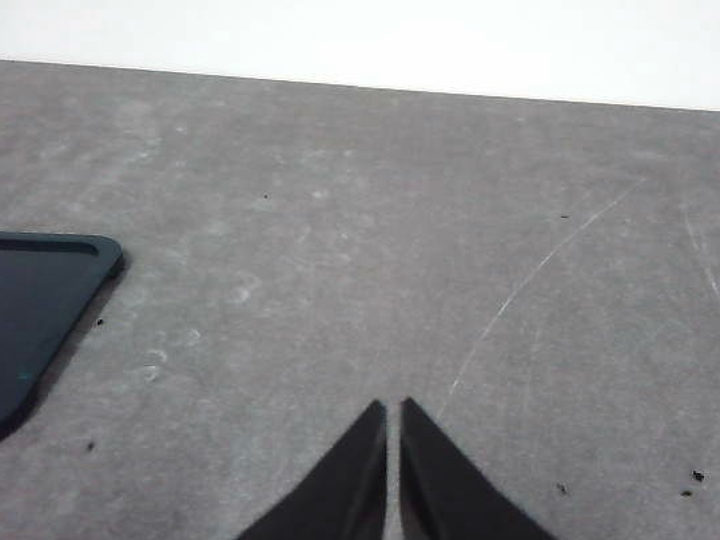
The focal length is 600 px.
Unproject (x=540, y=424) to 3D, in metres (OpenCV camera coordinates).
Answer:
(0.084, 0.072, 0.277)

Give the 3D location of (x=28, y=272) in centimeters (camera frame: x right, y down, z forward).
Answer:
(-18.8, 0.1, 35.4)

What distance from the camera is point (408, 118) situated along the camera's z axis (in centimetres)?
62.5

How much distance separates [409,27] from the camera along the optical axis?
66.2cm

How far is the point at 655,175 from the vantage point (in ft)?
1.747

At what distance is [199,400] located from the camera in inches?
11.08

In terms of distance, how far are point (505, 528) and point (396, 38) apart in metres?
0.661

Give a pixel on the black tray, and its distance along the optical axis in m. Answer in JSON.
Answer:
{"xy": [12, 324], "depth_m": 0.315}

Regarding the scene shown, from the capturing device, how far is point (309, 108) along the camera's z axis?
2.072 feet

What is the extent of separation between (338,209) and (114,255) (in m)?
0.158

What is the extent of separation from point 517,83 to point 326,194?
1.119 feet

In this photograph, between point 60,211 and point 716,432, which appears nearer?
point 716,432

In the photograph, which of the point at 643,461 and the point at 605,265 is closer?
the point at 643,461

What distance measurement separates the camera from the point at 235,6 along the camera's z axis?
661mm

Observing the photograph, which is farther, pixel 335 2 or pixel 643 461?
pixel 335 2

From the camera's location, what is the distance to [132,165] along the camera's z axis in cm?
49.2

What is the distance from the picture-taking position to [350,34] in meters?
0.669

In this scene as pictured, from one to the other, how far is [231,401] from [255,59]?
0.510m
